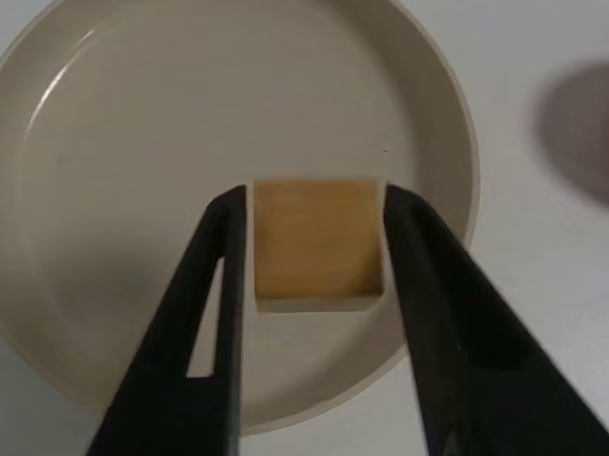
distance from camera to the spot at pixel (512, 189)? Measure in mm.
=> 265 millimeters
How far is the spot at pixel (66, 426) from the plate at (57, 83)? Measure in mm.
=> 161 millimeters
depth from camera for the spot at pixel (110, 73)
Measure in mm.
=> 273 millimeters
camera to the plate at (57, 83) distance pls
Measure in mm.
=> 270 millimeters
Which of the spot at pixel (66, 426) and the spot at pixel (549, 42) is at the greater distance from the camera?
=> the spot at pixel (549, 42)
